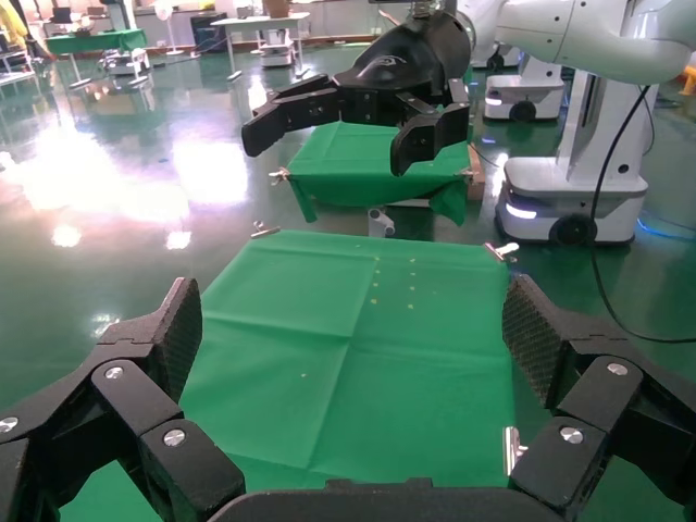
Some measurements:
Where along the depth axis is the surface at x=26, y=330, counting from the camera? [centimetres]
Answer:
141 cm
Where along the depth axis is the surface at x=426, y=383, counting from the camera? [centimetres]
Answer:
73 cm
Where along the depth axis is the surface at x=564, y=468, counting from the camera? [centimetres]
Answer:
8 cm
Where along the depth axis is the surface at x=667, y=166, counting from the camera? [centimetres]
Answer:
253 cm
